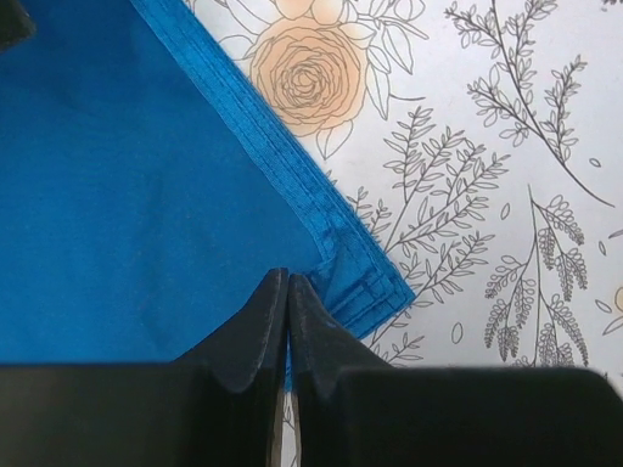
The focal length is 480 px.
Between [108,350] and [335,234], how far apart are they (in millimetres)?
99

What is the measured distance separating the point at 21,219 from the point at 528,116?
188 millimetres

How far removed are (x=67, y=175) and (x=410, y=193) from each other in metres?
0.12

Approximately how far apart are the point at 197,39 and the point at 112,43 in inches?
1.20

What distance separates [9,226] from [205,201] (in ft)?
0.26

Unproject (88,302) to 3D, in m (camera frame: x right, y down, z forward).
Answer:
(-0.086, 0.026, 0.180)

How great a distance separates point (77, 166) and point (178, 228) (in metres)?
0.04

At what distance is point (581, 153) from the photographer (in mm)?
166

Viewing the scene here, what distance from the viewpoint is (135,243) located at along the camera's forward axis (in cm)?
17.5

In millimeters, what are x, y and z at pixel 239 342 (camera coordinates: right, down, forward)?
(-14, 20, 89)

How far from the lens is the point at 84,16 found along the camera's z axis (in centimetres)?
16.0

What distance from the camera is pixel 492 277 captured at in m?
0.17

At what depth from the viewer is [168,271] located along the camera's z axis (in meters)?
0.18

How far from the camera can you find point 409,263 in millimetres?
174

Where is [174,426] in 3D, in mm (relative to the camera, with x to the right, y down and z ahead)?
(-11, 16, 39)

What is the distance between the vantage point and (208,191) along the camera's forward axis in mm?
169

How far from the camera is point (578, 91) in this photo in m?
0.16

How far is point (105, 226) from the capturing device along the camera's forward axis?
17.4cm
